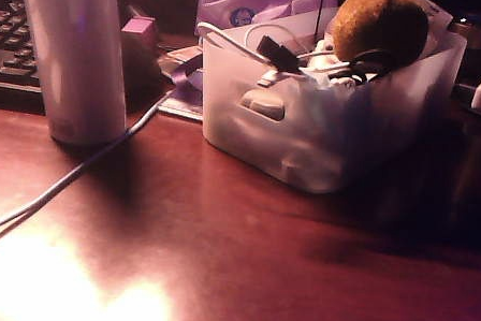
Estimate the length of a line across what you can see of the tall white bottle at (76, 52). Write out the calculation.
Real size ≈ 6.3 cm
Edge pixels: (36, 55), (121, 50)
Size in the image = sqrt((121 - 36)^2 + (55 - 50)^2) = 85 px
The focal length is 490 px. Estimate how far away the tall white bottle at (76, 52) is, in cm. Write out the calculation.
Distance = focal length * real size / size in the image = 490 * 6.3 / 85 = 36.3 cm
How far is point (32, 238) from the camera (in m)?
0.312
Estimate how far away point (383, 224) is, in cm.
35.2
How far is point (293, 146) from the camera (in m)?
0.367
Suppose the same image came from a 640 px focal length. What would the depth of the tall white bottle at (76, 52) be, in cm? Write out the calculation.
Distance = focal length * real size / size in the image = 640 * 6.3 / 85 = 47.4 cm
